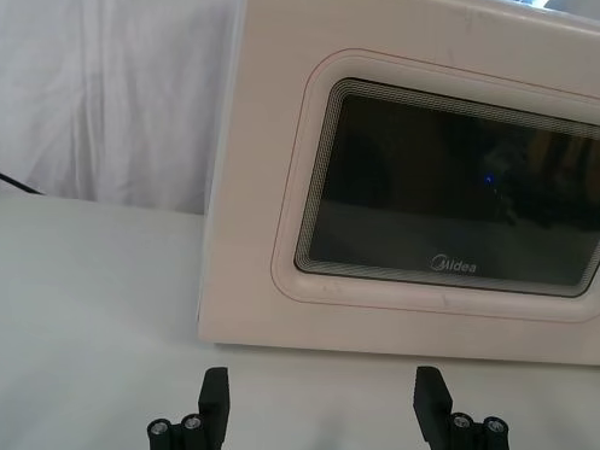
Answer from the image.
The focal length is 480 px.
What is the true 3D distance from the point at (402,9) to the point at (589,395)? -> 0.311 m
What is the true 3D distance from the point at (555,309) to the point at (571,308)? -> 0.014 m
What is the true 3D distance from the point at (99,140) to the point at (459,183)? -> 0.439 m
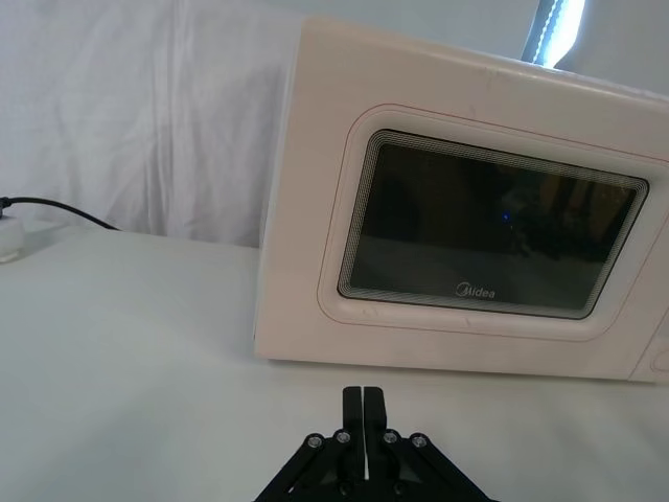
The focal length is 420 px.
What is the true 3D distance from the point at (199,416) to the point at (306,378)? -> 0.086 m
What is the true 3D distance from the point at (401,205) to the point at (225,433)? -> 0.187 m
What is the true 3D distance from the point at (228,83) to the point at (312,364)? -> 0.388 m
